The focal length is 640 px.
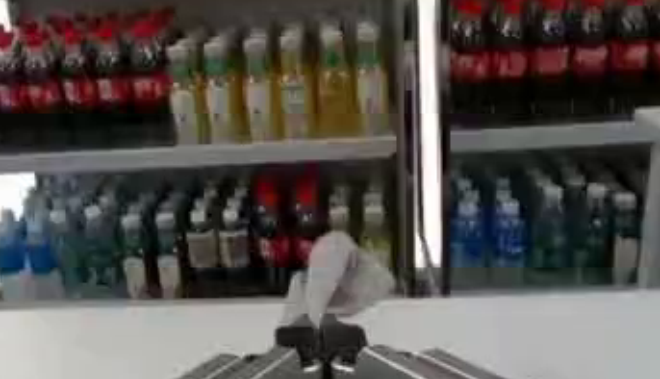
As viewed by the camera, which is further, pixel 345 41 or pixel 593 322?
pixel 345 41

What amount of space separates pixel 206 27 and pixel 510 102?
0.66 metres

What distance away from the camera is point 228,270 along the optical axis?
131.5 centimetres

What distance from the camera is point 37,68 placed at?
1.22 m

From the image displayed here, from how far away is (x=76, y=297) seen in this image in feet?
4.43

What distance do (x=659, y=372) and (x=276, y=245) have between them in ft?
3.09

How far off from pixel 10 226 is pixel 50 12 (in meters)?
0.53

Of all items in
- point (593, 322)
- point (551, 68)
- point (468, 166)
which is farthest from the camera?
point (468, 166)

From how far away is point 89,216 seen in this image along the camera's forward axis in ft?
4.24

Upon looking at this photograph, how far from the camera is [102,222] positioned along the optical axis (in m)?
1.30

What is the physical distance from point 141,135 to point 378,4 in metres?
0.64

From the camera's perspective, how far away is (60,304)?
132.0cm

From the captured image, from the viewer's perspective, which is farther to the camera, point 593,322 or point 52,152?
point 52,152

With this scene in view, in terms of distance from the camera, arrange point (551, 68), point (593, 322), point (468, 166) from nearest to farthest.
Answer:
point (593, 322) → point (551, 68) → point (468, 166)

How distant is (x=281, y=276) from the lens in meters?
1.31

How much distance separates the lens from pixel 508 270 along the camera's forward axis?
1274mm

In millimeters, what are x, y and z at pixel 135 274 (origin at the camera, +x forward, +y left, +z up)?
(1319, 409, -178)

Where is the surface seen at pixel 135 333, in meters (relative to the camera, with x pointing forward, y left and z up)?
(0.465, 0.145, -0.107)

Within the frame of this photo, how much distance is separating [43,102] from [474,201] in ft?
2.88

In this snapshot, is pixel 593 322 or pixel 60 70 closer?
pixel 593 322

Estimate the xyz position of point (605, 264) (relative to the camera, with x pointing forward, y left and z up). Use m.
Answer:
(1.272, -0.542, -0.148)

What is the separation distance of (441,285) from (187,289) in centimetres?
52.8

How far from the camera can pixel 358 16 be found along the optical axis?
1511 millimetres
